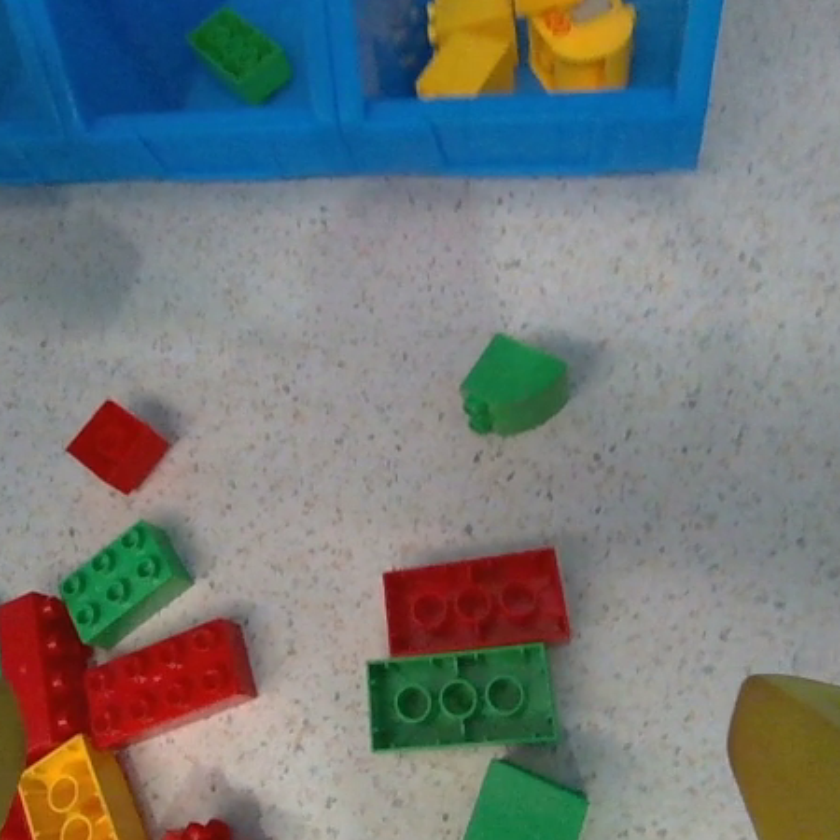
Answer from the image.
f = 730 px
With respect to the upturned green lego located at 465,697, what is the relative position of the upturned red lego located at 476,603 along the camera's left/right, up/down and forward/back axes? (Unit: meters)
right by 0.005 m, then up by 0.031 m, then forward by 0.008 m
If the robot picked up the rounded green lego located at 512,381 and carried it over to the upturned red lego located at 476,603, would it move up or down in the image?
down
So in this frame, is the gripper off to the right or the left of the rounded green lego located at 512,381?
left
